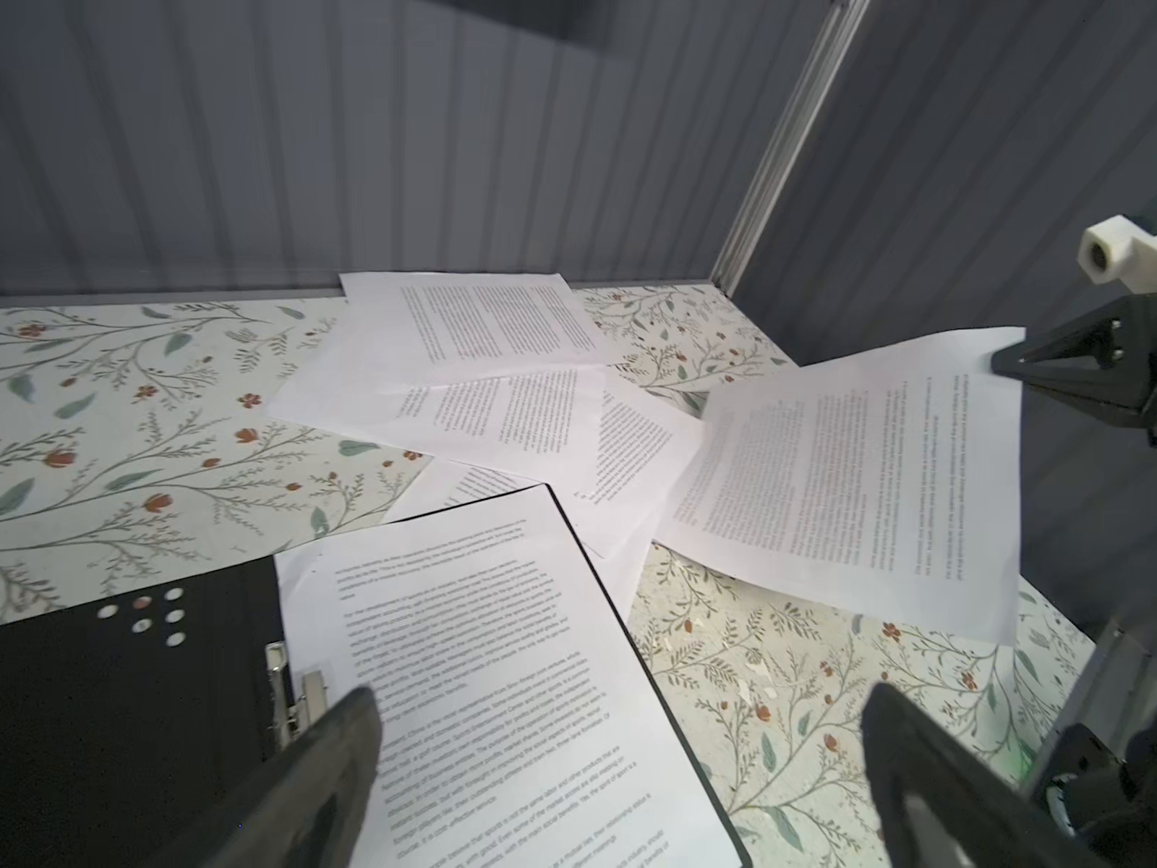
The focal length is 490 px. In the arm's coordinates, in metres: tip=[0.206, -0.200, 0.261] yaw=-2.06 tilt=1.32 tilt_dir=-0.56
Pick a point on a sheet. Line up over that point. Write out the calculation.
Sheet: pixel (847, 490)
Going straight down, the gripper lands: below the image
Offset right in the image ~ 0.230 m
Offset up in the image ~ 0.224 m
Image right, in the arm's axes = (cos(yaw), sin(yaw)) = (cos(-2.06), sin(-2.06)) = (-0.470, -0.883)
Image up, in the arm's axes = (-sin(yaw), cos(yaw)) = (0.883, -0.470)
Move = offset right * image right + offset up * image up = 0.230 * (-0.470, -0.883) + 0.224 * (0.883, -0.470) = (0.090, -0.308) m
Goal = tip + move = (0.206, -0.200) + (0.090, -0.308) = (0.296, -0.508) m
Length of the move = sqrt(0.090**2 + (-0.308)**2) = 0.321 m
Lined up to begin with (within 0.02 m)? 0.321 >= 0.02, so no
